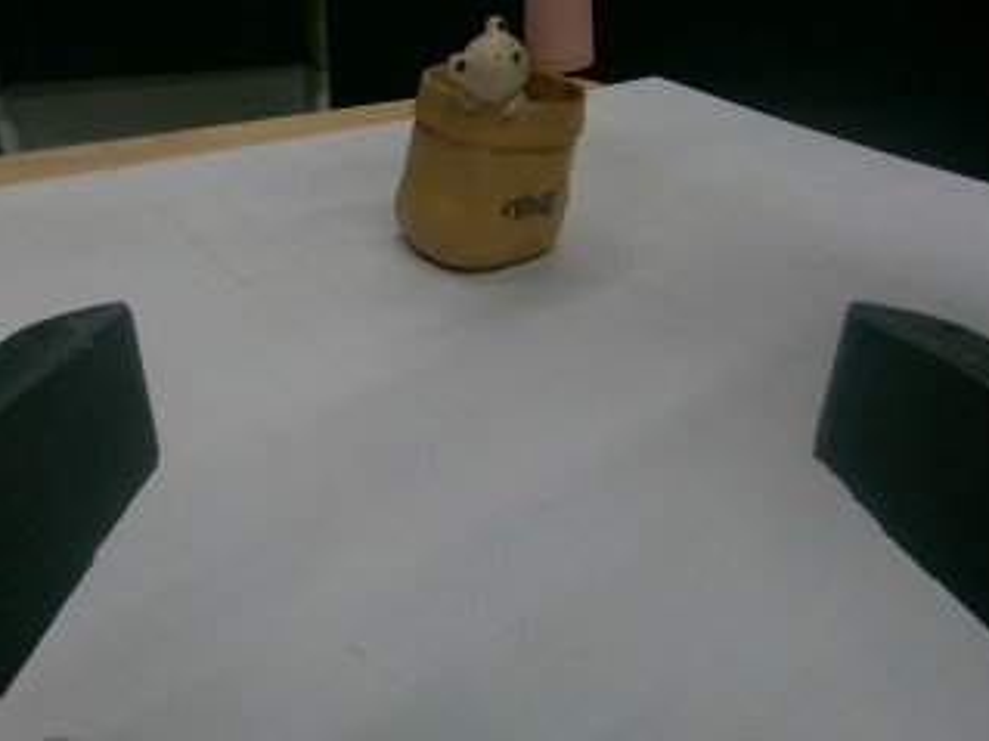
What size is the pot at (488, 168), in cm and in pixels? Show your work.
True span ≈ 10.0 cm
Edge pixels: (466, 272), (516, 38)
Apparent span = √((516 − 466)² + (272 − 38)²) = 239 px
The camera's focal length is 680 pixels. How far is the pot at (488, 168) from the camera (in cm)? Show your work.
Depth = focal length × true span ÷ apparent span = 680 × 10.0 ÷ 239 = 28.5 cm
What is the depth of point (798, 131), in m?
0.571
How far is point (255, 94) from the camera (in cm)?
174.9
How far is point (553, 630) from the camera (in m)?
0.171
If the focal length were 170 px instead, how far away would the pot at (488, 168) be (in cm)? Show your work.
Depth = focal length × true span ÷ apparent span = 170 × 10.0 ÷ 239 = 7.1 cm
